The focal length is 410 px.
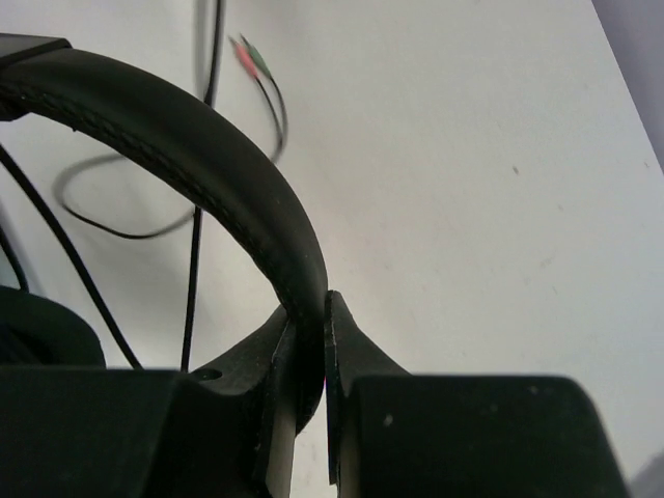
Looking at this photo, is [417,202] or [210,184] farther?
[417,202]

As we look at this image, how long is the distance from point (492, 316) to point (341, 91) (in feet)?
0.942

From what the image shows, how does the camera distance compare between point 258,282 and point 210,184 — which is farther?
point 258,282

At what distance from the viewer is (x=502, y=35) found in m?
0.476

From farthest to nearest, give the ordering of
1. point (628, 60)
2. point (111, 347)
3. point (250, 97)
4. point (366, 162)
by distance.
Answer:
point (628, 60), point (366, 162), point (250, 97), point (111, 347)

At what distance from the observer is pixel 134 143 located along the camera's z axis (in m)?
0.083

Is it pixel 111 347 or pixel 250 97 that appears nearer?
pixel 111 347

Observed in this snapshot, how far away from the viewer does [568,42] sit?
50.2cm

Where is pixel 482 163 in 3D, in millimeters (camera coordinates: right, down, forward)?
(169, -103, 454)

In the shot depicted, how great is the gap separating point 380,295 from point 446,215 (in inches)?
4.53

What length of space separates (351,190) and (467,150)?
0.147 m

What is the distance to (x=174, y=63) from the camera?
0.371 metres

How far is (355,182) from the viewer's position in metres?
0.410

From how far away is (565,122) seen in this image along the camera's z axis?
0.491 metres

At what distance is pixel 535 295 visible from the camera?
458 mm

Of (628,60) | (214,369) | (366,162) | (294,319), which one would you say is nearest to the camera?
(214,369)

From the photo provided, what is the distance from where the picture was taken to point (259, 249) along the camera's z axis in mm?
95

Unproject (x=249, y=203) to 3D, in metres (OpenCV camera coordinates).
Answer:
(-0.019, -0.012, 0.091)

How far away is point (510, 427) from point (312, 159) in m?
0.382

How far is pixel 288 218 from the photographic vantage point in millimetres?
101

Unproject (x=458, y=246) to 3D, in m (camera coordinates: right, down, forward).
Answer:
(0.135, -0.010, 0.436)

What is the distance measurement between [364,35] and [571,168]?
291mm

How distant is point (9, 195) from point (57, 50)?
1.008ft
